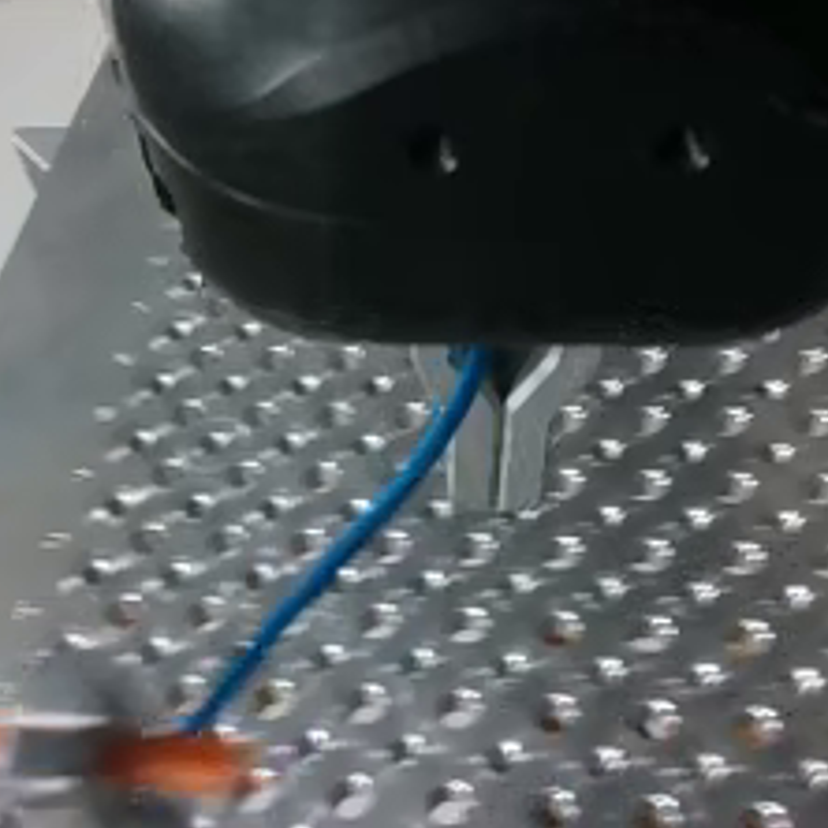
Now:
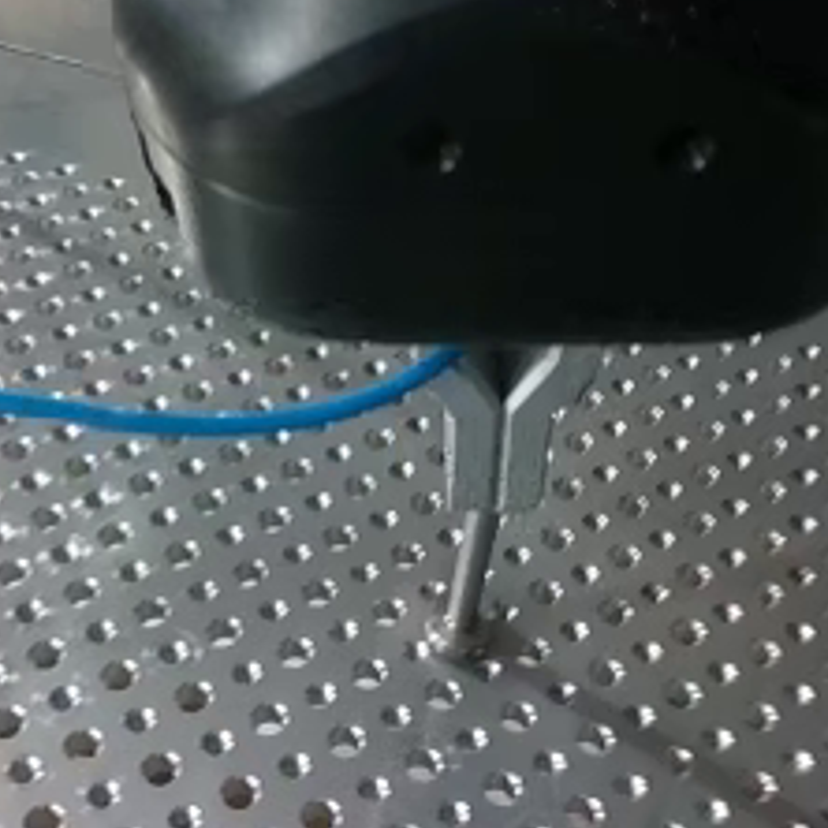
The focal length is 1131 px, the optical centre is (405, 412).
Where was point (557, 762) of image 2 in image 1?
out of view
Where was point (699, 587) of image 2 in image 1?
out of view
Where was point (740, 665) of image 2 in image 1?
out of view
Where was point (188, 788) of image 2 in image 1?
out of view
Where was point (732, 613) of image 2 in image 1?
out of view
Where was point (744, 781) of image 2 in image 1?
out of view
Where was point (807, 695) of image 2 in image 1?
out of view
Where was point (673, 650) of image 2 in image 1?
out of view
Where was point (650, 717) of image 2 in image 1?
out of view
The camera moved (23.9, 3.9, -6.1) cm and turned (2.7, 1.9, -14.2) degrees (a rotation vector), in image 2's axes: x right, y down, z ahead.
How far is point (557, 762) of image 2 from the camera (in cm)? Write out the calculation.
In image 1: out of view, so can't triangulate
Depth ≈ 28.2 cm
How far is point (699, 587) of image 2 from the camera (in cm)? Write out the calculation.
In image 1: out of view, so can't triangulate
Depth ≈ 32.2 cm
